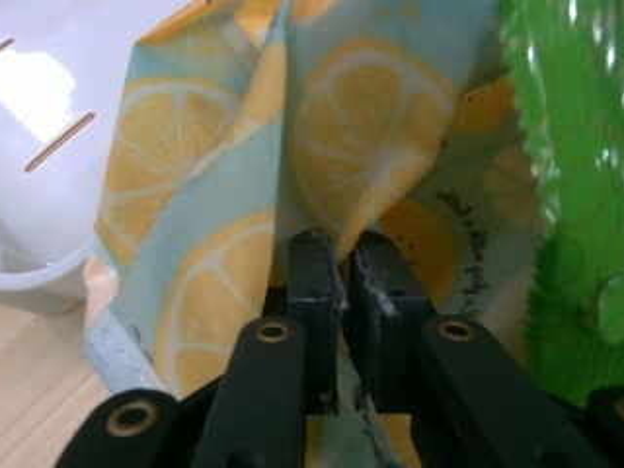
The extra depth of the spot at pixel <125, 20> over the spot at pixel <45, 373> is 6 centimeters.
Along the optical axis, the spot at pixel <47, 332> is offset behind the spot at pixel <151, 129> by 4 centimeters.
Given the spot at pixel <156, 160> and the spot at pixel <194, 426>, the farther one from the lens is the spot at pixel <156, 160>.
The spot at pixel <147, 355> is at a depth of 9 centimeters.
